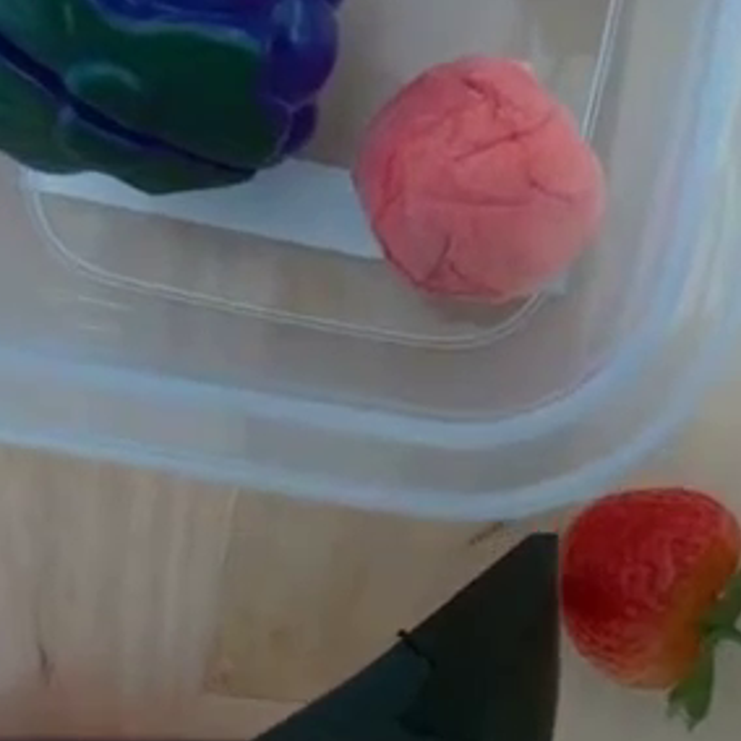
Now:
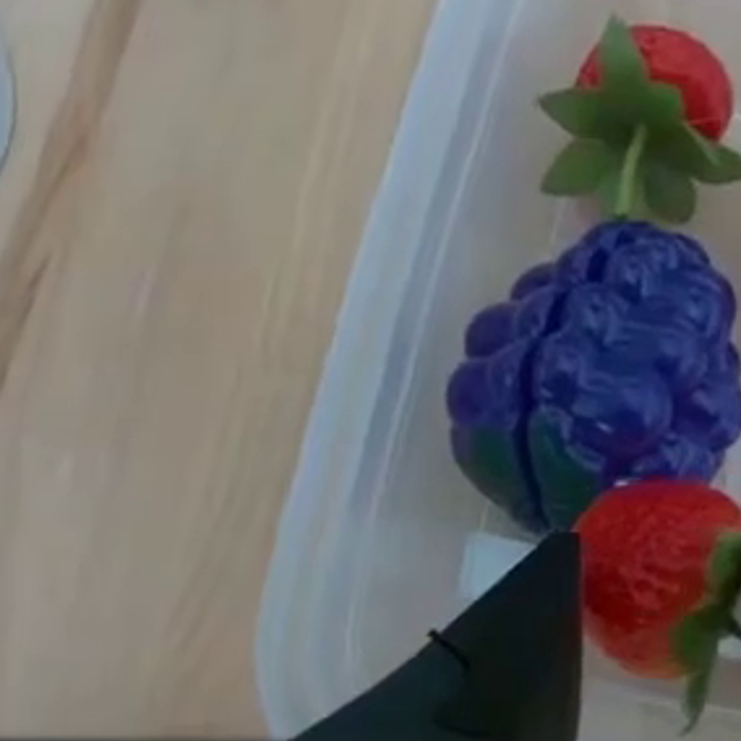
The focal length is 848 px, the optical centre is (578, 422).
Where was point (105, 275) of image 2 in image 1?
out of view
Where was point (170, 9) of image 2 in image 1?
out of view
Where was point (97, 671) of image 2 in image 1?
out of view
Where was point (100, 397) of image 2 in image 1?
out of view
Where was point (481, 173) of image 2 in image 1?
out of view
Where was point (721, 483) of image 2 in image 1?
[362, 41]
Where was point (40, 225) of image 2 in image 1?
out of view
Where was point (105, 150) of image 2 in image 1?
out of view
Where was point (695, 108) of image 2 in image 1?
out of view
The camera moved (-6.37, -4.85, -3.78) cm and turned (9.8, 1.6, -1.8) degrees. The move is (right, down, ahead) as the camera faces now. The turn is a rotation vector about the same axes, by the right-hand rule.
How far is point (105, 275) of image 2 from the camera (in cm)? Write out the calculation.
Same point in image 1: out of view, so can't triangulate
Estimated depth ≈ 17.9 cm
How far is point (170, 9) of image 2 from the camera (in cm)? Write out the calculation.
Same point in image 1: out of view, so can't triangulate
Estimated depth ≈ 19.6 cm
